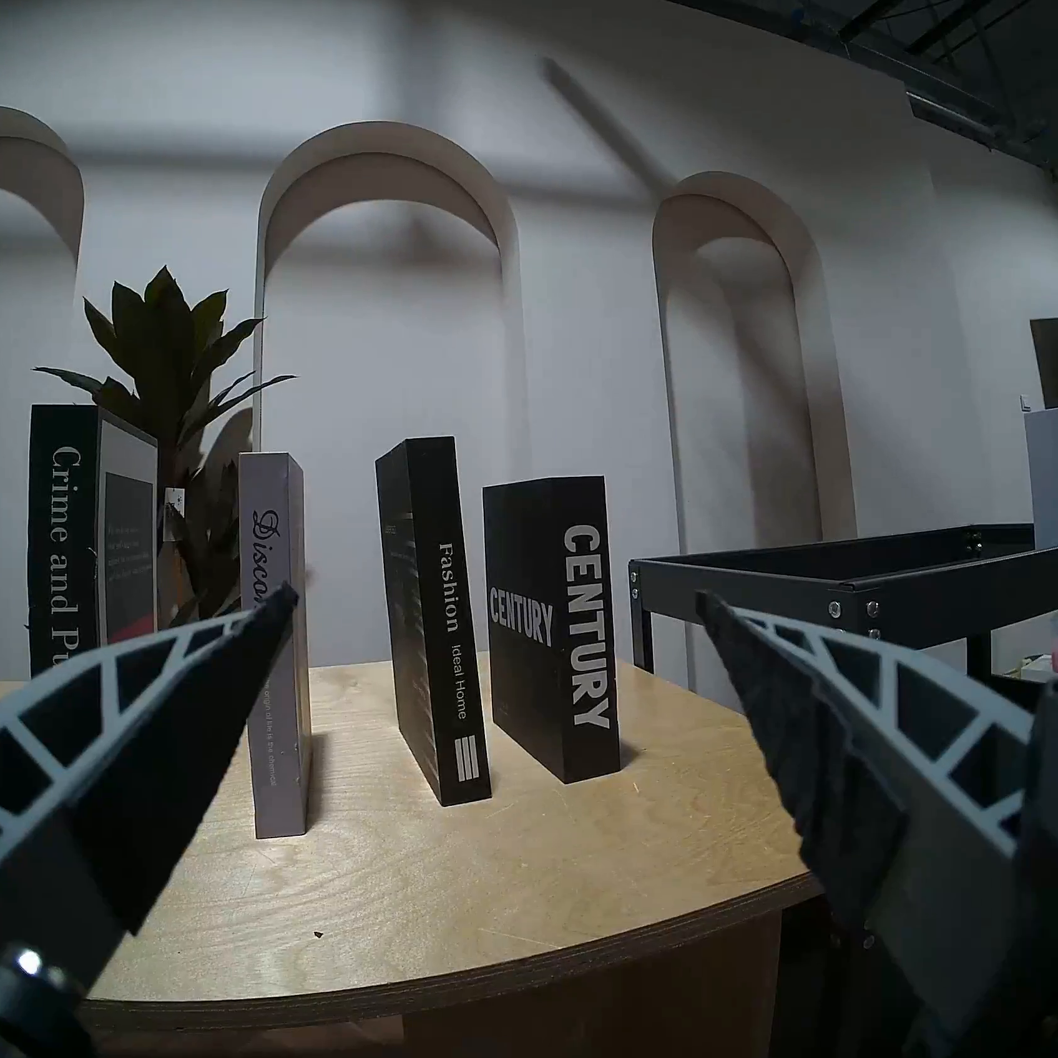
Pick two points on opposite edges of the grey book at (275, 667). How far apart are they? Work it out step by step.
True size: about 23.9 cm
Edges: (269, 452), (281, 836)
Apparent size = sqrt((281 - 269)^2 + (836 - 452)^2) = 384 px
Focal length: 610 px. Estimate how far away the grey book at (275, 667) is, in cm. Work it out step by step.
Distance = focal length * true size / apparent size = 610 * 23.9 / 384 = 38.0 cm
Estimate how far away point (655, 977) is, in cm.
28.9
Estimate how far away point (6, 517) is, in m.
1.53
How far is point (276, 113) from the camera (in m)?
1.75
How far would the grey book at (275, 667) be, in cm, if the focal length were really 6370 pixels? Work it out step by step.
Distance = focal length * true size / apparent size = 6370 * 23.9 / 384 = 396.5 cm
